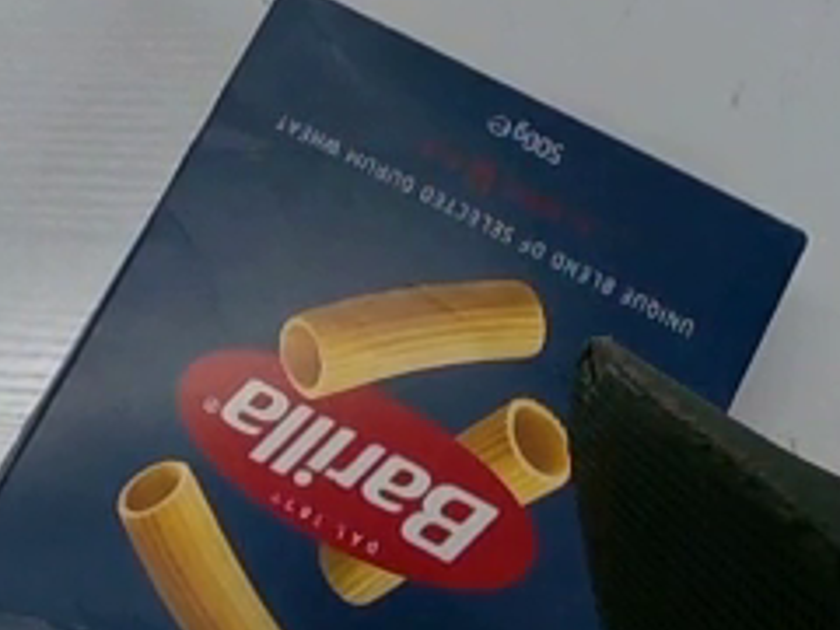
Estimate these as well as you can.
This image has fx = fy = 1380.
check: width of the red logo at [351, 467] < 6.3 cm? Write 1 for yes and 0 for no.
1
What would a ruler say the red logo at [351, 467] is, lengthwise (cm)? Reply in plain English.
At its longest, the red logo at [351, 467] measures roughly 8.6 cm.
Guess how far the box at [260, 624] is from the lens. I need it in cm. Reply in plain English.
Measured from the camera, the box at [260, 624] is 30.4 cm away.
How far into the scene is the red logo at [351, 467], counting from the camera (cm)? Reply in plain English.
The z-distance from the camera to the red logo at [351, 467] is 30.7 cm.
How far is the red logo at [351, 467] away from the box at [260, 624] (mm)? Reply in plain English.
From the red logo at [351, 467] to the box at [260, 624] it is 40 mm.
